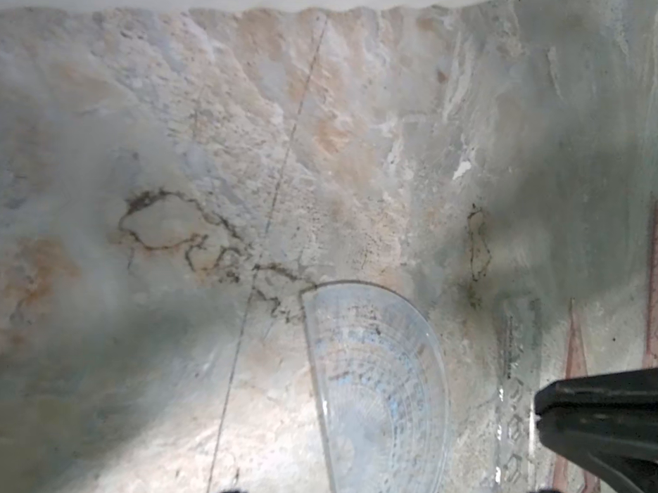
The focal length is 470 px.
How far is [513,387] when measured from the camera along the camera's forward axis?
20.4 centimetres

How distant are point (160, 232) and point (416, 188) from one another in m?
0.09

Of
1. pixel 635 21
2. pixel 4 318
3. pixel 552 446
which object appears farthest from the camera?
pixel 635 21

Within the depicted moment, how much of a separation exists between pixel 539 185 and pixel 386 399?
11.7 centimetres

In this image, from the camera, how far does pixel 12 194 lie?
10.2 centimetres

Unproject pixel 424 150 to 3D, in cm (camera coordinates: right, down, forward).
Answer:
(3.5, -3.2, 16.5)

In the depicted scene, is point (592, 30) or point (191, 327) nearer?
point (191, 327)

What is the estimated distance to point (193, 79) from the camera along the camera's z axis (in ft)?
0.39

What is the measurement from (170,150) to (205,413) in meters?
0.06

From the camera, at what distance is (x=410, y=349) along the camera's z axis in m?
0.17

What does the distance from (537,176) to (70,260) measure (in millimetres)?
182

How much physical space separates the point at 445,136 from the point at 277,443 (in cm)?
11.2

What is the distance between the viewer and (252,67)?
127 mm

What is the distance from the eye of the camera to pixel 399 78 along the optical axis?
0.16 metres

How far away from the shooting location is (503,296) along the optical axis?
197mm

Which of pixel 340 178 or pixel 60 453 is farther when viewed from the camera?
pixel 340 178

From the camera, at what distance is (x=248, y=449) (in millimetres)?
134

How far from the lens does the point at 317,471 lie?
14.8cm

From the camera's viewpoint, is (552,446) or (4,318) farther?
(552,446)

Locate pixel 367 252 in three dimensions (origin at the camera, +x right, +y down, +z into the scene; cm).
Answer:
(1.3, 0.2, 15.3)

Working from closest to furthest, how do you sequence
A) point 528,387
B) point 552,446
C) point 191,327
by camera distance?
point 191,327, point 552,446, point 528,387

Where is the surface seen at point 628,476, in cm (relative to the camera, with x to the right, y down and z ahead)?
(9.6, 6.9, 14.0)

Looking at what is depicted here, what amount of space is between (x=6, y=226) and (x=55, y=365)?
2.8 cm
